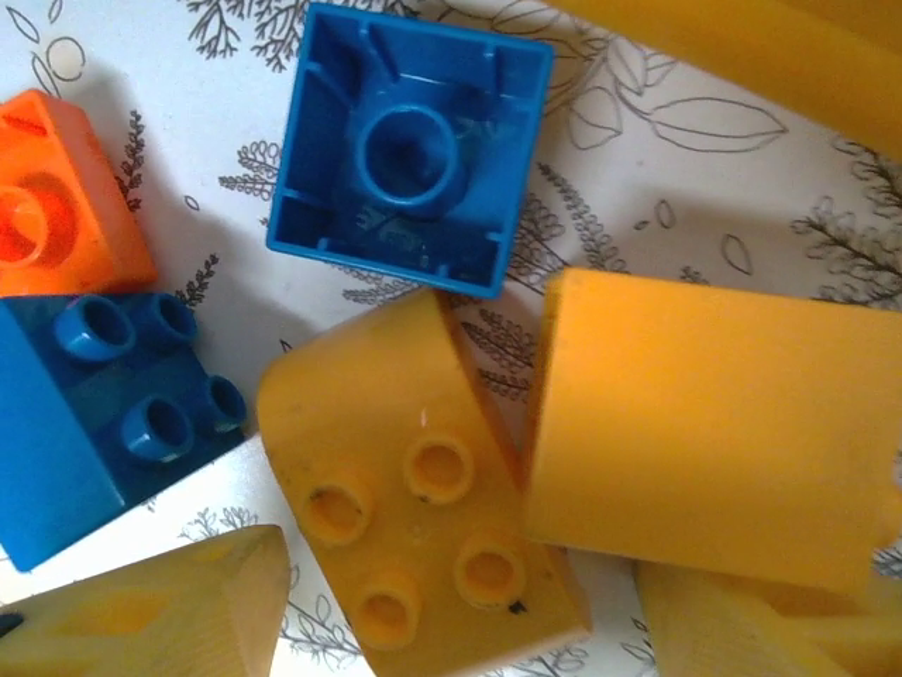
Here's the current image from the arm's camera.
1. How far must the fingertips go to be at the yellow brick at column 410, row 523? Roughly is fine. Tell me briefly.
2 cm in a straight line.
